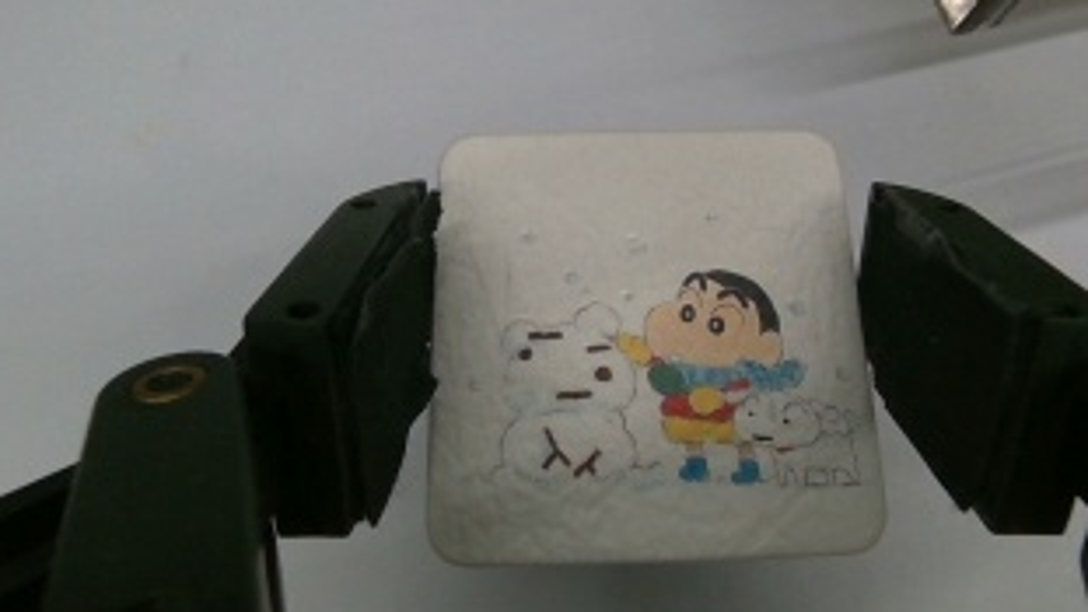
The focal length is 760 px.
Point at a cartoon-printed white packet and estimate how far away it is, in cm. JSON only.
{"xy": [652, 431], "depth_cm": 8.6}
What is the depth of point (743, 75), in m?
0.165
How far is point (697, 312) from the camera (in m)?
0.091
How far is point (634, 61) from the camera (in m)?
0.165
